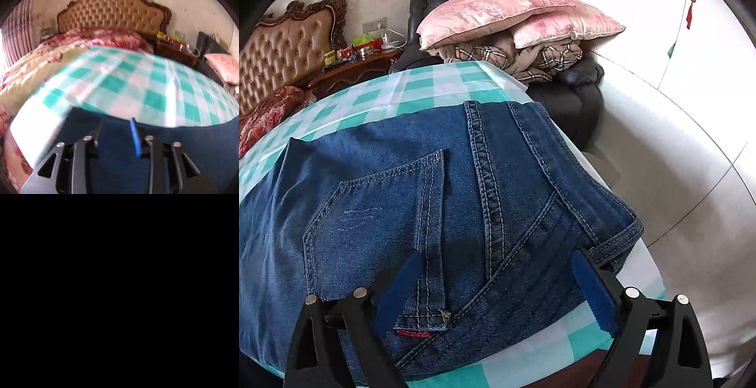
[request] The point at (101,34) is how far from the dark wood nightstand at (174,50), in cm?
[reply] 83.4
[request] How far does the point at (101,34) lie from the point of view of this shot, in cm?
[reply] 84.6
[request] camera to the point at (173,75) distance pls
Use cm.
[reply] 29.7
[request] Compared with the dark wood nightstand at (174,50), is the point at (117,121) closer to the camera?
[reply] Yep.
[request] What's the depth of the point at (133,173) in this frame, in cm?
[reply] 10.0
